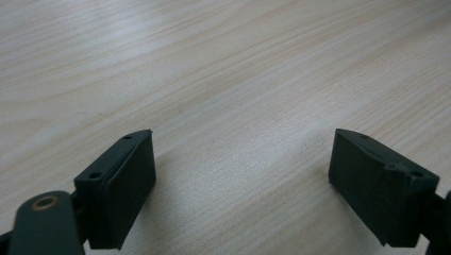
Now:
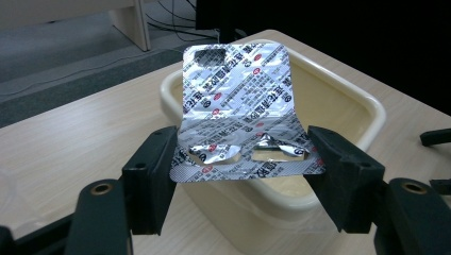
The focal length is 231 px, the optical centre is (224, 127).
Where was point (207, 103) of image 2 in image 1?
out of view
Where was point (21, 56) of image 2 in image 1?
out of view
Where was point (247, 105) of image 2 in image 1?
out of view
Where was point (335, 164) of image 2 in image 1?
on the gripper
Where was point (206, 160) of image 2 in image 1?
moved
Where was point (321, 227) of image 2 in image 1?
out of view
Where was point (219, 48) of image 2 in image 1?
out of view
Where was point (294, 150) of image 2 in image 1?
moved
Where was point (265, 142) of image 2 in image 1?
moved
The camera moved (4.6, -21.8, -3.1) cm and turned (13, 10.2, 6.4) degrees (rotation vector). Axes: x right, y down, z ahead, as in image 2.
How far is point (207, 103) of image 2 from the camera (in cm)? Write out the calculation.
In image 1: out of view, so can't triangulate
Depth ≈ 10.1 cm
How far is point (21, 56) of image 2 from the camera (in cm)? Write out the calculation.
In image 1: out of view, so can't triangulate
Depth ≈ 155.9 cm
